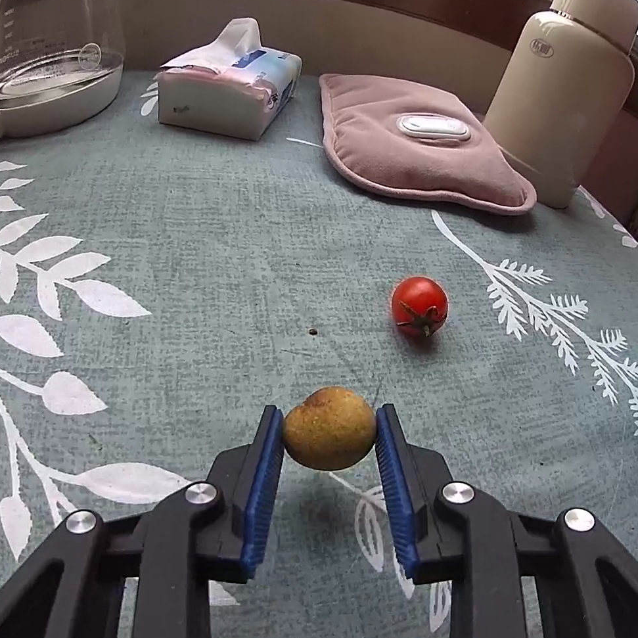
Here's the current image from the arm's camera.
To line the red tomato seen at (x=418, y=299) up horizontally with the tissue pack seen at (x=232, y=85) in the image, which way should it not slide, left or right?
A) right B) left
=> A
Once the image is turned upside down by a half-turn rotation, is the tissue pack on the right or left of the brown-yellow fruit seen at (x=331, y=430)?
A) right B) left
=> A
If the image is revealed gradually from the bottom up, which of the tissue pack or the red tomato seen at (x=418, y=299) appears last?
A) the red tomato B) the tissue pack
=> B
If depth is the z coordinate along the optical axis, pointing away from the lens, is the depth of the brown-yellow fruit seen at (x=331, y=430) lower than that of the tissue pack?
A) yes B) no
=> A
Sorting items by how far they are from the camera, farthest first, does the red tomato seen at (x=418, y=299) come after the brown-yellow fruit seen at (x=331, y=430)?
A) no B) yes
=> A
